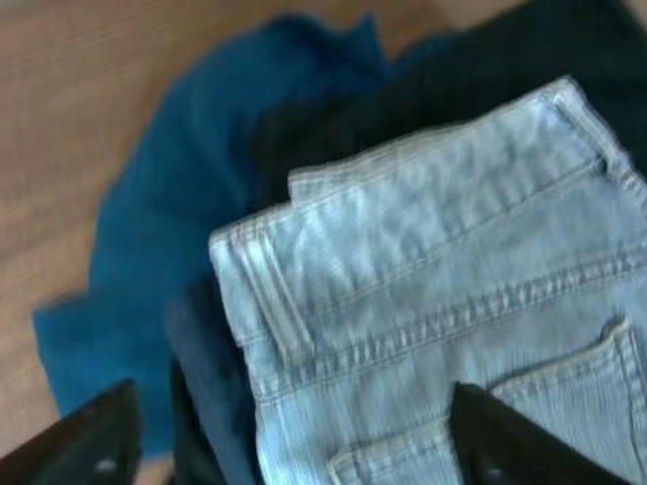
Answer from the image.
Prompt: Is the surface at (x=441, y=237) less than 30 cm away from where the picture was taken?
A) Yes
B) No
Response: A)

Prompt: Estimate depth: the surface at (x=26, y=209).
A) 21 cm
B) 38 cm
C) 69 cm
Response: A)

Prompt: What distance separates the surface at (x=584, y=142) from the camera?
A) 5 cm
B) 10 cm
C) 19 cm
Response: C)

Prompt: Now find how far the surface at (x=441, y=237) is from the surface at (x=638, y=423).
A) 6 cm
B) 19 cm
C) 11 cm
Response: C)

